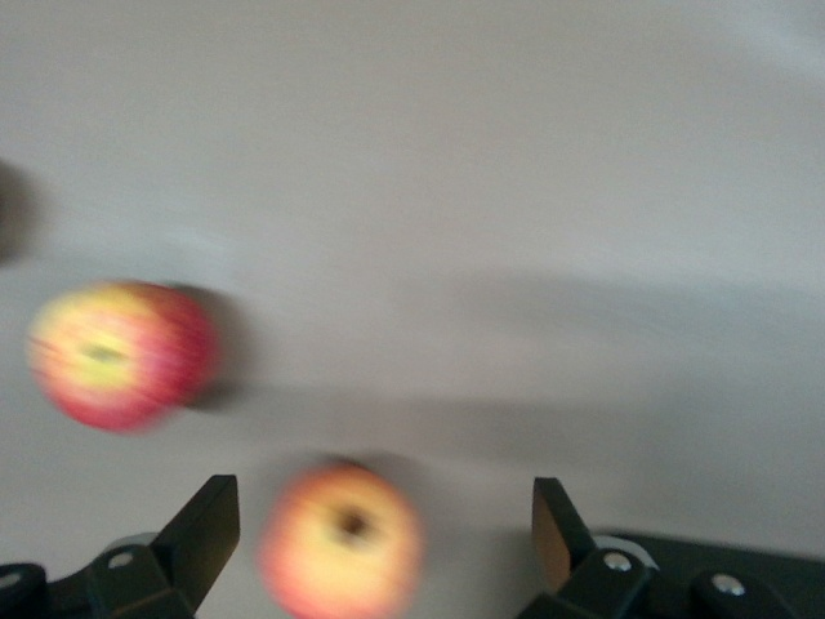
Q1. What planar move lines the claw up with the apple at <342, 544>, no forward motion? A rough figure will do.
A1. Left by 1 inch, down by 2 inches.

Q2. Going 1 inch along the direction the fingers point: short of the apple at <342, 544> still?
A2. Yes.

